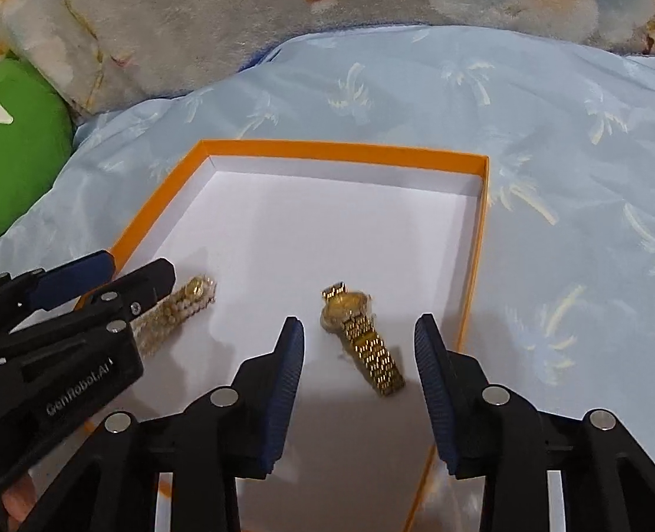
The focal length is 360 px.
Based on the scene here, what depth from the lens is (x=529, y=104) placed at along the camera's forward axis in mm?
198

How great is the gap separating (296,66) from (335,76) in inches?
1.90

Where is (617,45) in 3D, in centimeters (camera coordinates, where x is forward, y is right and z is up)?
(20.5, 25.9, 19.6)

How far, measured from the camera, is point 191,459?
0.06m

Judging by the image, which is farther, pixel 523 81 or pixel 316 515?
pixel 523 81

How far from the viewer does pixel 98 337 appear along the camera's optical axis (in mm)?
98

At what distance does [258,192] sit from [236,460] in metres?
0.20

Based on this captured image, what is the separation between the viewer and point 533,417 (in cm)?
6.7

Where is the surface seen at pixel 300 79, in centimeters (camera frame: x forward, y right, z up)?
(27.2, -2.4, 15.1)

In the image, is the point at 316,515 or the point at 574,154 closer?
the point at 316,515

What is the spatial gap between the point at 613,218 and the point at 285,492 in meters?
0.22

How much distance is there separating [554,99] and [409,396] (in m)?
0.21

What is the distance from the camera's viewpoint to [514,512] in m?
0.05

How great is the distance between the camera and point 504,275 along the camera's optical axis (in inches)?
6.64

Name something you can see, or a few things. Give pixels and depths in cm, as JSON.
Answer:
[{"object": "shiny pale blue cloth", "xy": [624, 172], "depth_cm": 16.6}]

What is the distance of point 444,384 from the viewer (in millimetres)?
86

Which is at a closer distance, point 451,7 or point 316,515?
point 316,515

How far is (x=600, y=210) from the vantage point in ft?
0.54
